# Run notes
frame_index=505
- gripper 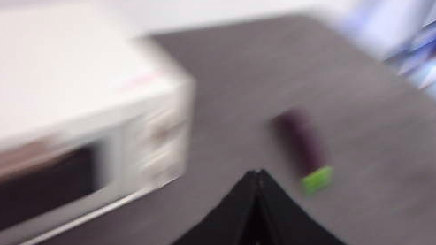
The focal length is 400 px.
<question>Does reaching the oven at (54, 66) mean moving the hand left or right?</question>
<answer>I'd say left.</answer>
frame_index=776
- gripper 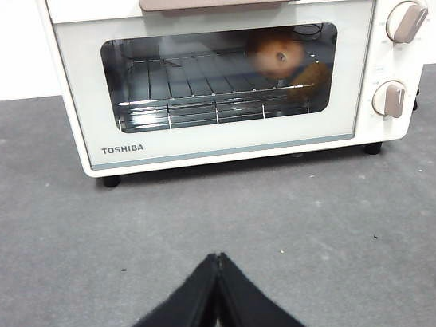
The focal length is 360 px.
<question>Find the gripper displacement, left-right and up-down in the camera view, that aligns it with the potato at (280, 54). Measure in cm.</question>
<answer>5.9 cm right and 7.2 cm up to line up with the potato at (280, 54).</answer>
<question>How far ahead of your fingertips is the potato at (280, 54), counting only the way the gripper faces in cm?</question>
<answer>Roughly 26.3 cm.</answer>
